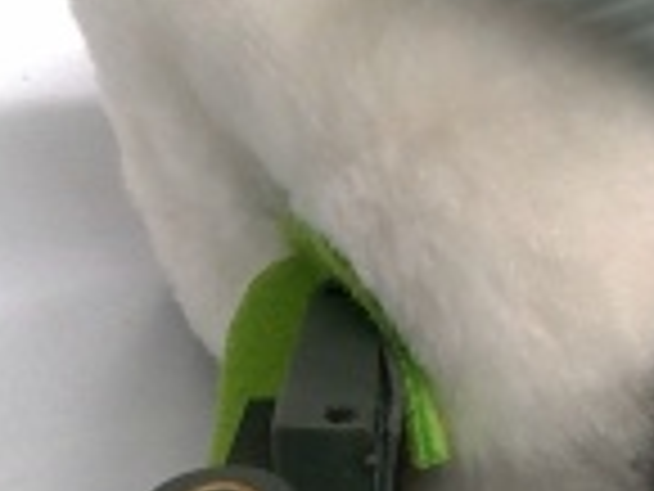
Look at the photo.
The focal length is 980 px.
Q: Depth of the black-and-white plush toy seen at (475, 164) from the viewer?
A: around 3.1 inches
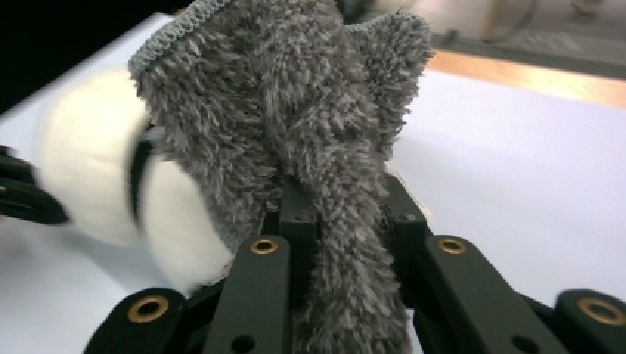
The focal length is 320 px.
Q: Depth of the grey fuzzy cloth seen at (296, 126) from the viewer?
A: around 3.4 inches
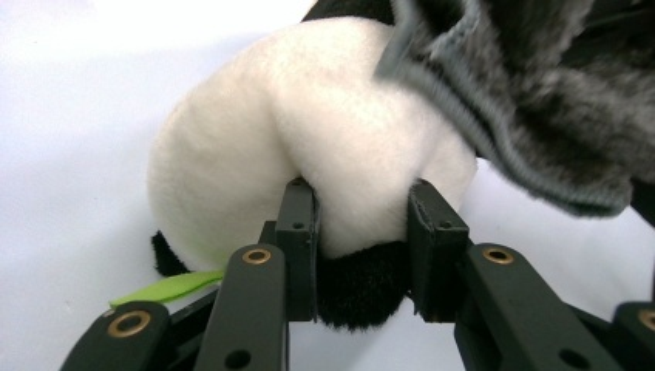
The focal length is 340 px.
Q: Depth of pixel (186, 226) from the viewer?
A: around 4.8 inches
